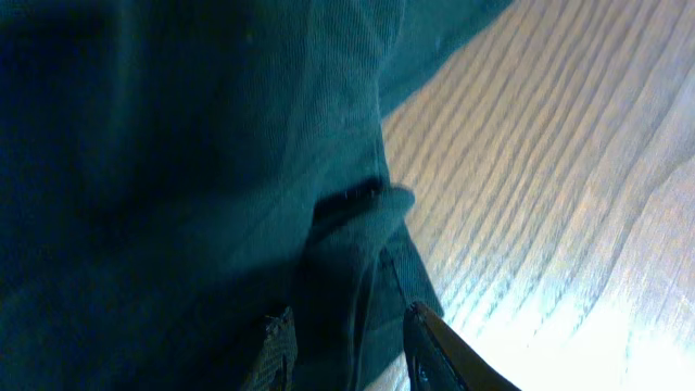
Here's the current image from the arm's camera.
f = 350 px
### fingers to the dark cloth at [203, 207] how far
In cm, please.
4.9

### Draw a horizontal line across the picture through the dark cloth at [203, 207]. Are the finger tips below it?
yes

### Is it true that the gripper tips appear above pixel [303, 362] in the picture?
yes

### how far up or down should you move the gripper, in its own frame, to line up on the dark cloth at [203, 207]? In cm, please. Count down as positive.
-2.8

